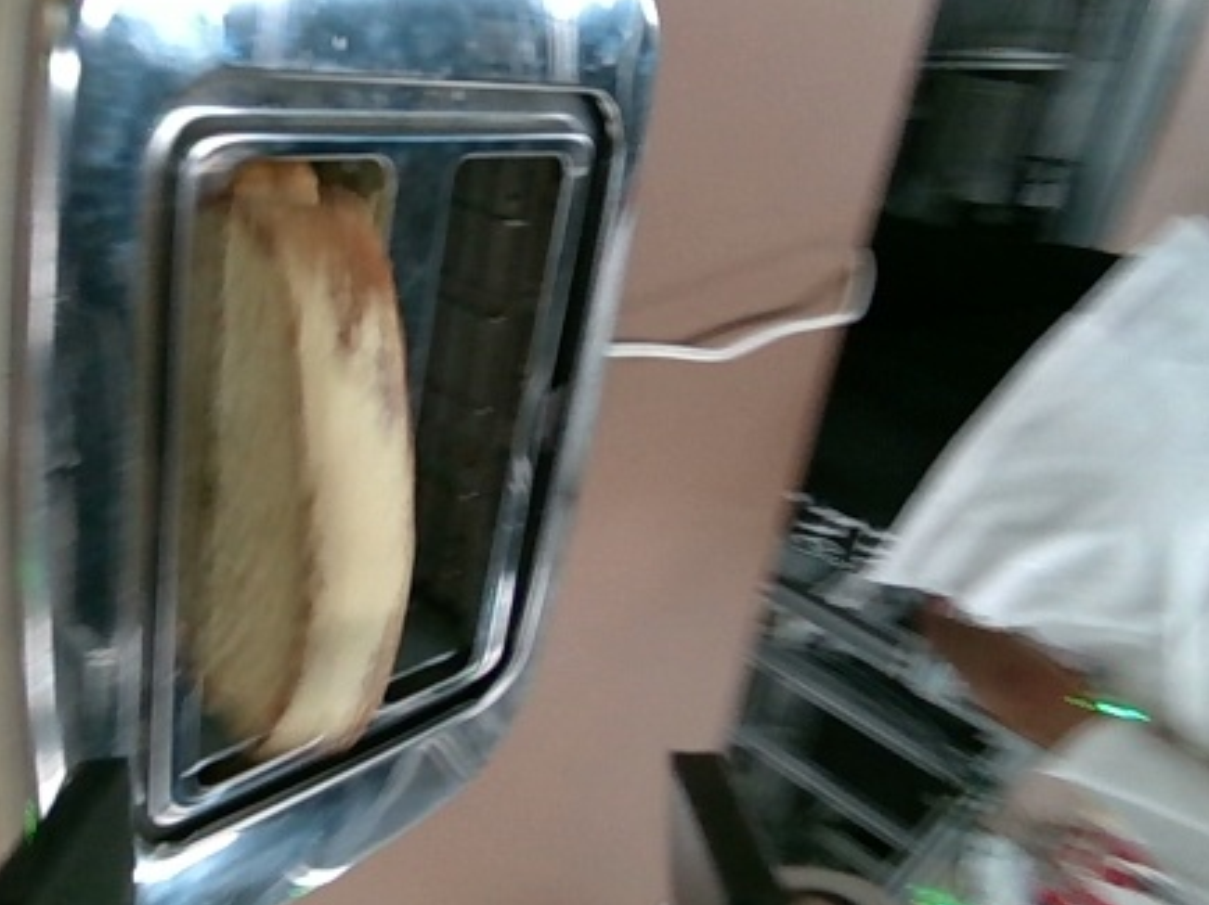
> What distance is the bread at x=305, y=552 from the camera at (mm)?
It's 177mm away.
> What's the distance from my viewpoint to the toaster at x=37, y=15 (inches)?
6.0in, roughly.
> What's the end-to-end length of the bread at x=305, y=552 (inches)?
4.0in, roughly.
